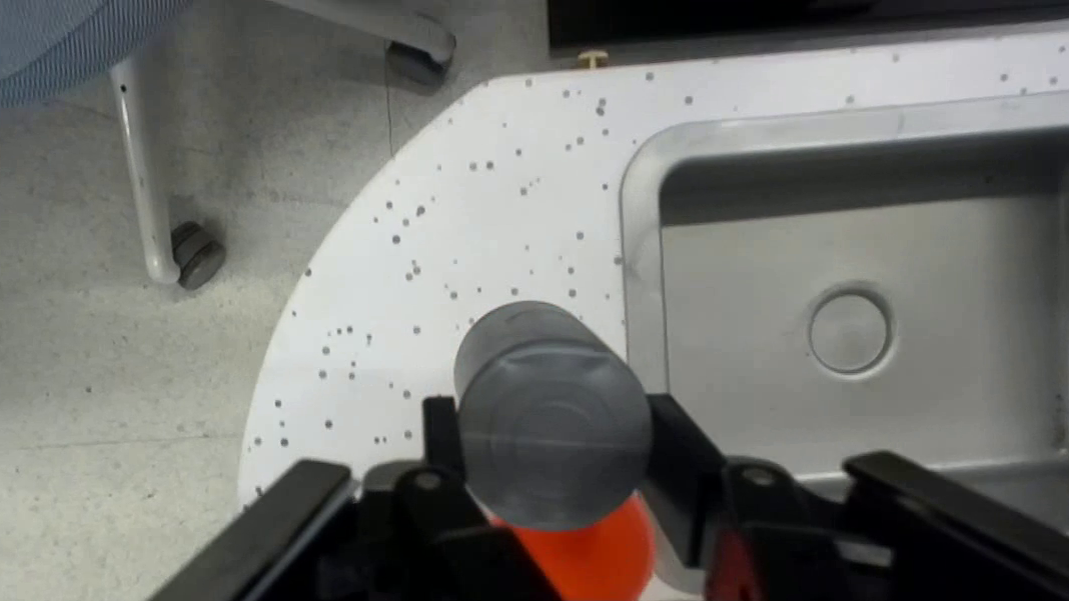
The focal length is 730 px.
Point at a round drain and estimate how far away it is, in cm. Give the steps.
Pixel: (849, 333)
Endpoints: (809, 333), (889, 333)
Span in the image = 889 - 809 = 80 px
Real span ≈ 3.8 cm
Depth = focal length · real span / span in the image = 730 · 3.8 / 80 = 34.7 cm
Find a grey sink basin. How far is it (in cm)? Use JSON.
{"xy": [849, 258], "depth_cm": 34.7}
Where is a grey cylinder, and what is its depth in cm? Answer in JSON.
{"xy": [556, 416], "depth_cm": 15.5}
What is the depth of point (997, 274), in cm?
34.8
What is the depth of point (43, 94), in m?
0.415
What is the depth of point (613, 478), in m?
0.155
